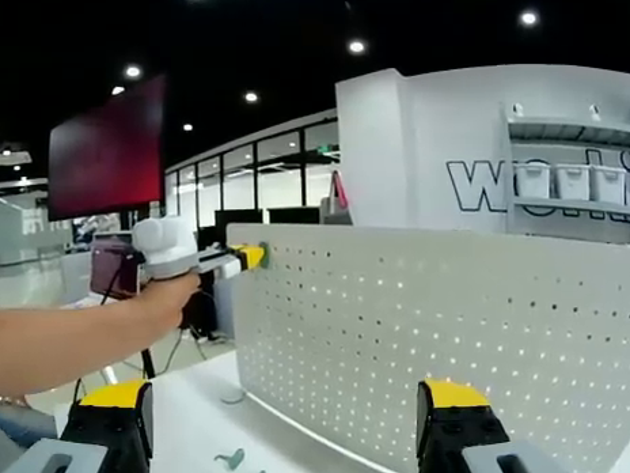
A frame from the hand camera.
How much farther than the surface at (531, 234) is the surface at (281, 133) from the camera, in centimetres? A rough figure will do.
243 cm
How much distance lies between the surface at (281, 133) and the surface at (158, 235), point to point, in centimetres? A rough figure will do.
445 cm
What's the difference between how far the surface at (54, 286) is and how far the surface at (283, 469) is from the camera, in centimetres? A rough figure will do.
303 cm
